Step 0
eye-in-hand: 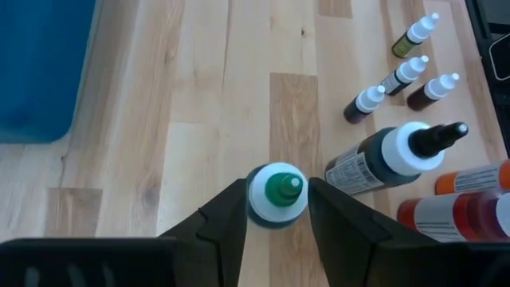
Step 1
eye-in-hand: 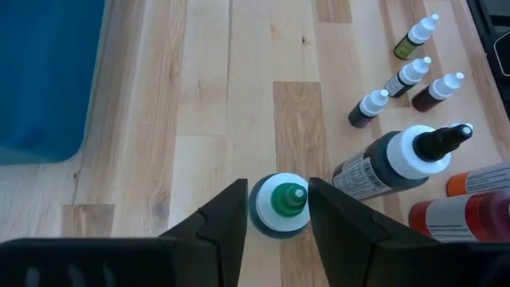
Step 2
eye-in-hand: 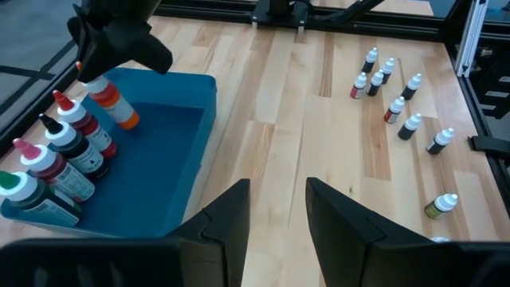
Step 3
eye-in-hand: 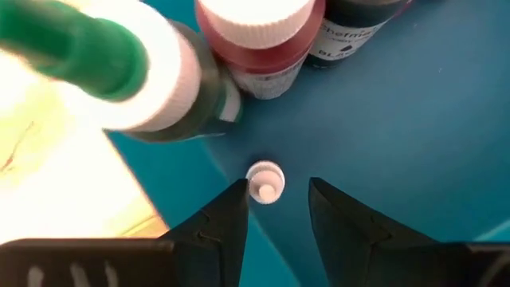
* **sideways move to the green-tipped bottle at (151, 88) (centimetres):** 3.1 left
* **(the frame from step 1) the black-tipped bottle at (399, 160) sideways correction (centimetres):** 6.5 right
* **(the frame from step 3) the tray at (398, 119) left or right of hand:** right
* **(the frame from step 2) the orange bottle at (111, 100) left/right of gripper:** left
